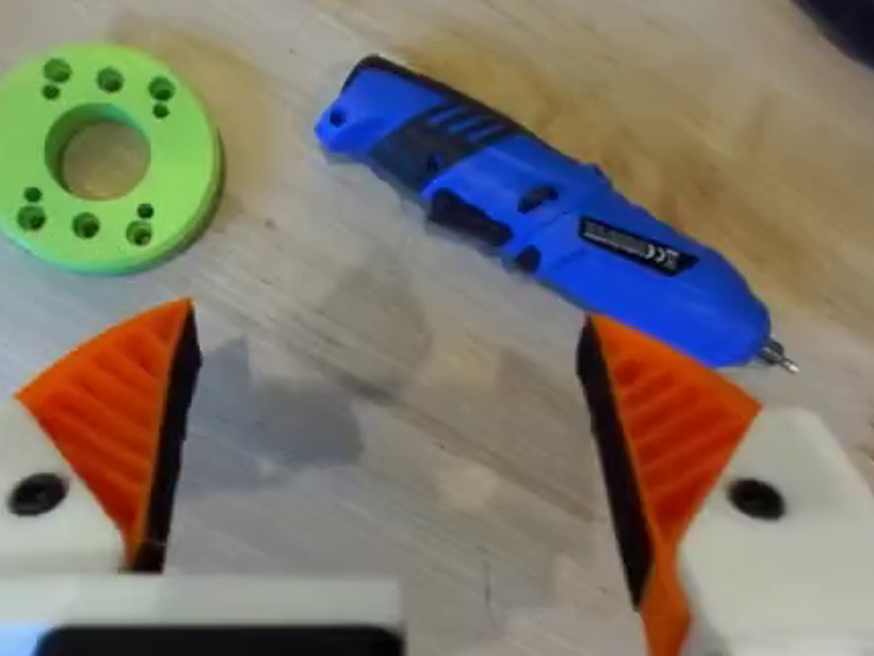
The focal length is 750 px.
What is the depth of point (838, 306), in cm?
35.8
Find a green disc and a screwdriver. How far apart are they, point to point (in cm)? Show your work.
Green disc: at (90, 84), depth ≈ 28.5 cm
Screwdriver: at (512, 194), depth ≈ 28.8 cm
Offset in the image plane ≈ 16.7 cm
Depth offset = 28.8 - 28.5 = 0.3 cm
Straight-line distance = √(offset in the image plane² + depth offset²) = √(16.7² + 0.3²) = 16.7 cm
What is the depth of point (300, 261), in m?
0.311
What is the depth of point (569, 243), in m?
0.288
